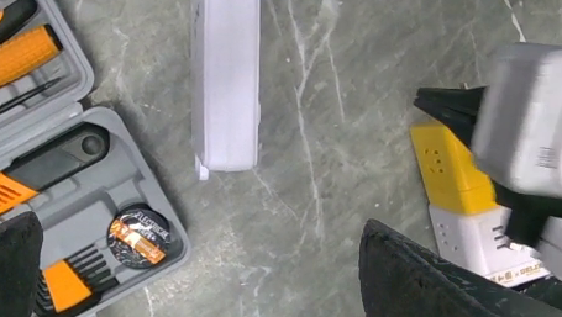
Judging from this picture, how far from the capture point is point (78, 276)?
353 mm

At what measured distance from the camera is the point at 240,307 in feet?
1.31

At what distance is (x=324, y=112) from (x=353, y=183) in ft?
0.19

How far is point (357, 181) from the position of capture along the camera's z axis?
0.40 metres

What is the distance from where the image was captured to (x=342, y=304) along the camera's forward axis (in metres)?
0.41

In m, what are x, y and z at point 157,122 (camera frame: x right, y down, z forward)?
(-0.085, -0.025, 0.360)

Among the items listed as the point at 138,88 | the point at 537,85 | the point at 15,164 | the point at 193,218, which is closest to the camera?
the point at 537,85

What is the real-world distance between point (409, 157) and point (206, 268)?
16.9 cm

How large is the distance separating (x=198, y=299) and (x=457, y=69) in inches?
9.90

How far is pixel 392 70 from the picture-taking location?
388 millimetres

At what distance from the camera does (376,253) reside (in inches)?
5.31

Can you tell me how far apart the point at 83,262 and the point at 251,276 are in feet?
0.40

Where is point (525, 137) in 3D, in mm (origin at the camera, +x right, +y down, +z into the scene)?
(66, -6, 152)

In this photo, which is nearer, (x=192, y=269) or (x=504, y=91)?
(x=504, y=91)

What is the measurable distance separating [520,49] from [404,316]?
93mm

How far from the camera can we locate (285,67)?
1.219 ft

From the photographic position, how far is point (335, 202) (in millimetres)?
398

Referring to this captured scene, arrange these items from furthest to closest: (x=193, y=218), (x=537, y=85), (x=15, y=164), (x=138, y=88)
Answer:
(x=193, y=218), (x=138, y=88), (x=15, y=164), (x=537, y=85)

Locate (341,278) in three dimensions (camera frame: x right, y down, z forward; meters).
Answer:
(0.045, 0.091, 0.410)

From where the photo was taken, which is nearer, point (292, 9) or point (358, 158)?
point (292, 9)

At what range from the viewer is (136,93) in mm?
354

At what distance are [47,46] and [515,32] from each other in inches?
12.69

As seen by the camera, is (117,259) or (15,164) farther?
(117,259)
